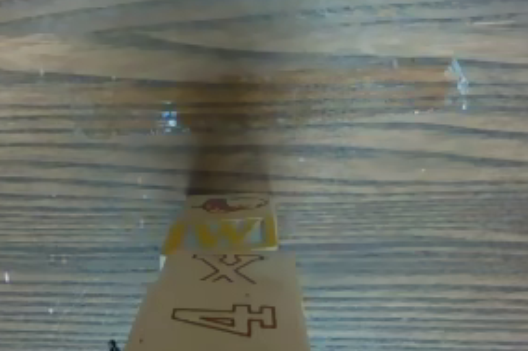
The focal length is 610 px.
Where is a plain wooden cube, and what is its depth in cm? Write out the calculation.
Location: (225, 221)
Endpoints: (170, 230), (275, 217)
Size in the image = √((275 − 170)² + (230 − 217)²) = 106 px
True size ≈ 3.0 cm
Depth = focal length × true size ÷ size in the image = 610 × 3.0 ÷ 106 = 17.3 cm
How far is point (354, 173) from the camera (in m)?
0.205
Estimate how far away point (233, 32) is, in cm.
19.7
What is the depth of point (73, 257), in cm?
21.5
